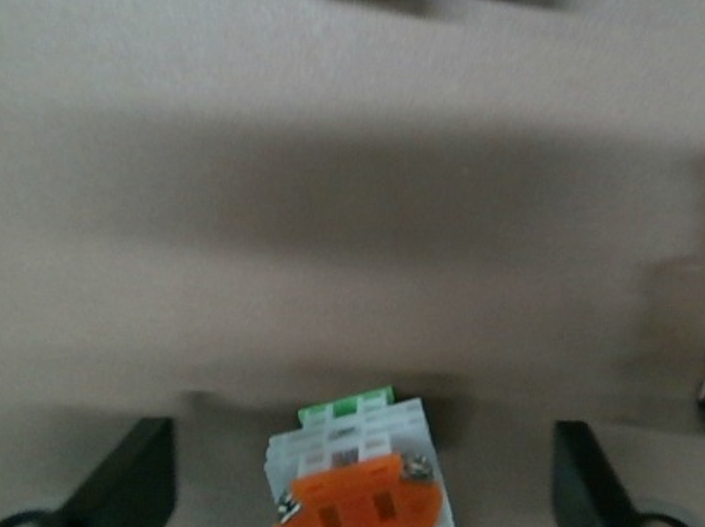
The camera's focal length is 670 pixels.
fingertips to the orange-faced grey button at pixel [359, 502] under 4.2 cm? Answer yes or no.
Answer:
Yes
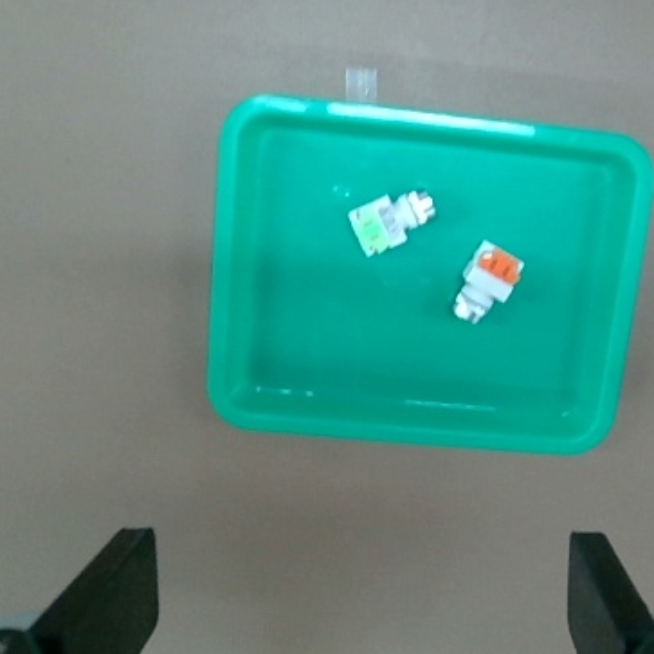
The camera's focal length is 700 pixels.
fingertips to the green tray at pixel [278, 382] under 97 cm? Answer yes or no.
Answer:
Yes
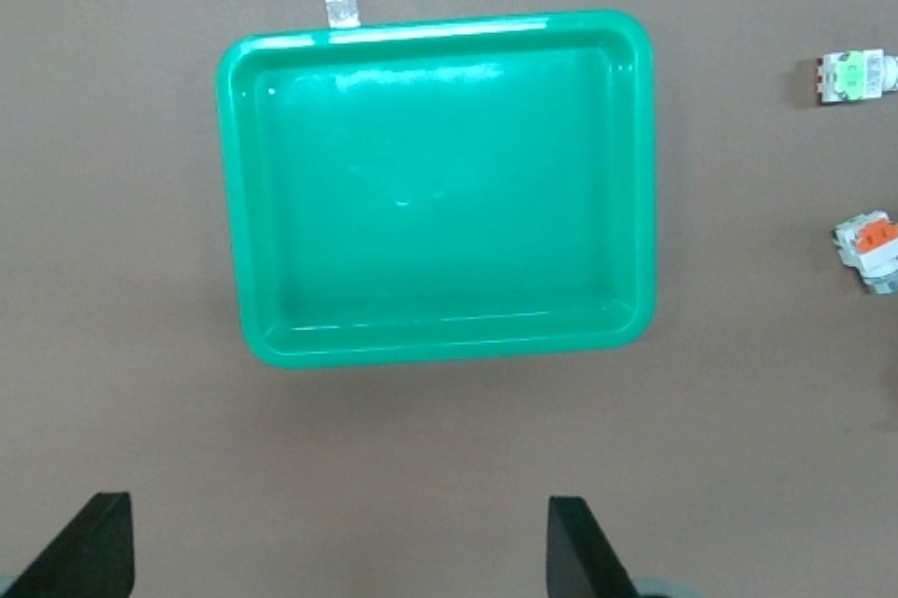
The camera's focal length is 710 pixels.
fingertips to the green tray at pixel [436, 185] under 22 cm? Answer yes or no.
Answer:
No
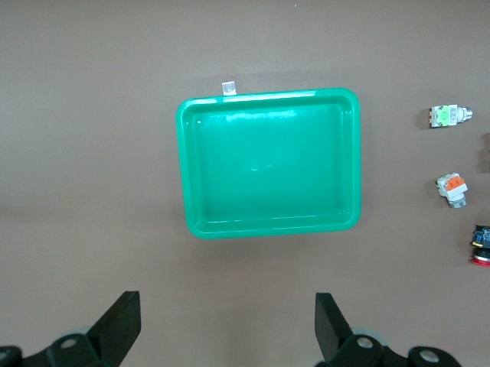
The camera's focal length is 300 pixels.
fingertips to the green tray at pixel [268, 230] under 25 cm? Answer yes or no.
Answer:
No
